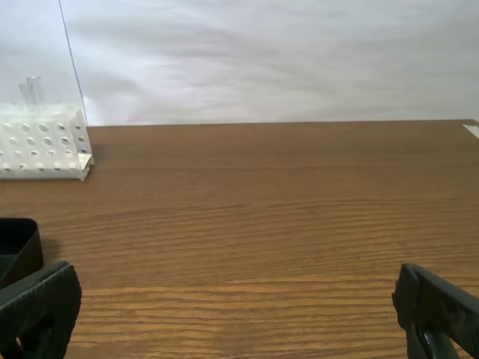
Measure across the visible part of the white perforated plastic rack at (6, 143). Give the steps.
Real span ≈ 10.2 cm
Edges: (6, 104), (7, 179)
Apparent span = √((7 − 6)² + (179 − 104)²) = 75 px
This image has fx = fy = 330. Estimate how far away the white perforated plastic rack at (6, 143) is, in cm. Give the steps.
Depth = focal length × real span ÷ apparent span = 330 × 10.2 ÷ 75 = 44.9 cm
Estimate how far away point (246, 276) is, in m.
0.32
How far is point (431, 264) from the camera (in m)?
0.33
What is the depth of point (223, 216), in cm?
39.4
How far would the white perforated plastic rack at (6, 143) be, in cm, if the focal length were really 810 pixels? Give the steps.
Depth = focal length × real span ÷ apparent span = 810 × 10.2 ÷ 75 = 110.2 cm
